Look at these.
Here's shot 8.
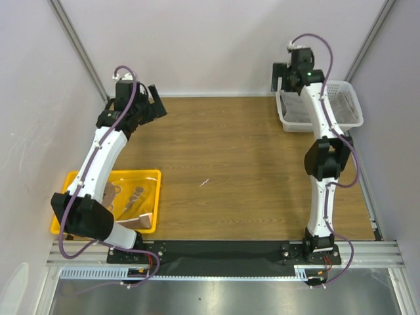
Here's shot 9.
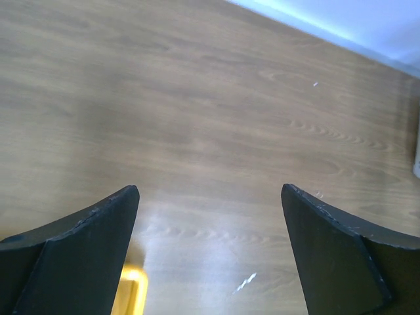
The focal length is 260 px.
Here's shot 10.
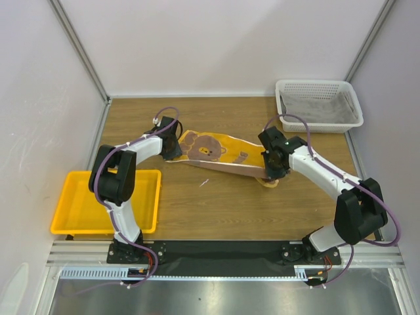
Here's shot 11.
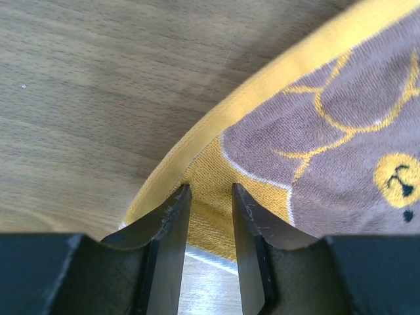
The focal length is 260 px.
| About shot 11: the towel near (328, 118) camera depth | 144 mm. |
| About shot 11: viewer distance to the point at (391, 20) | 127 mm. |
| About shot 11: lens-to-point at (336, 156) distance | 154 mm. |
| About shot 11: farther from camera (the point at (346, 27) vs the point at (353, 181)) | The point at (353, 181). |
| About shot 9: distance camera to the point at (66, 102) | 365 mm. |
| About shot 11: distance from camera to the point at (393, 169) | 161 mm. |
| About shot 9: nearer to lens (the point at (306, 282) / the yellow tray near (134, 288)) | The point at (306, 282). |
